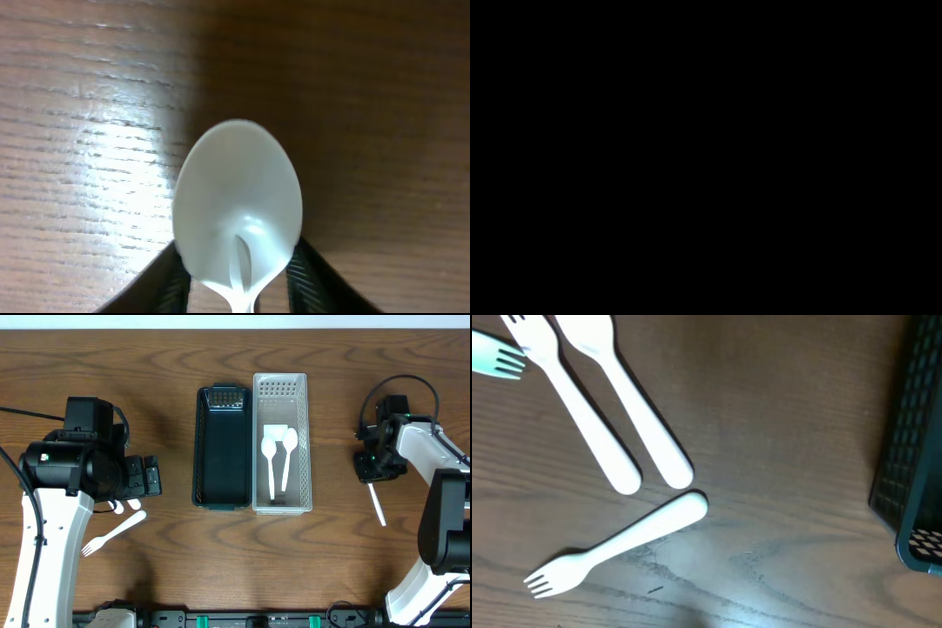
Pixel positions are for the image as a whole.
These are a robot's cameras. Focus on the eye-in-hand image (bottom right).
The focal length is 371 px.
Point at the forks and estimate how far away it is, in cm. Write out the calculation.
Position in the image: (615, 543)
Endpoints: (529, 589), (708, 501)
Apparent size = sqrt((708 - 529)^2 + (589 - 501)^2) = 199 px
True size ≈ 16.3 cm
Depth = focal length * true size / apparent size = 371 * 16.3 / 199 = 30.4 cm
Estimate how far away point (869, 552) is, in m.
0.312
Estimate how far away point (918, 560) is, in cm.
21.9
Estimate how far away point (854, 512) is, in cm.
30.2
